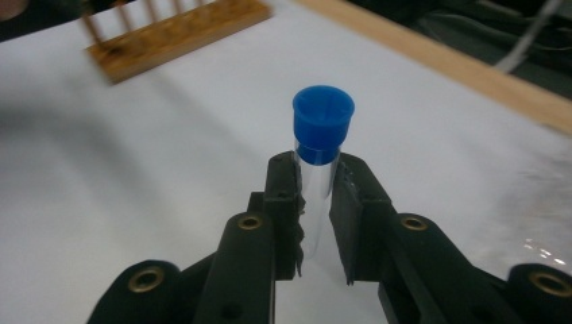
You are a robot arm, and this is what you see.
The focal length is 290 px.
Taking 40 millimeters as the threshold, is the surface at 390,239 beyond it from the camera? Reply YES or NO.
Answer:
YES
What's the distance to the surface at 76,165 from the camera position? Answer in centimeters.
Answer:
roughly 26.5 centimeters
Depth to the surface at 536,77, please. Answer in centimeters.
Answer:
roughly 134.9 centimeters
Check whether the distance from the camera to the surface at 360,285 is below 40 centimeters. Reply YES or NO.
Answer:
YES
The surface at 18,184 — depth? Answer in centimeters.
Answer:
roughly 25.2 centimeters
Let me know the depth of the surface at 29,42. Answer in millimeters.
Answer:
roughly 383 millimeters
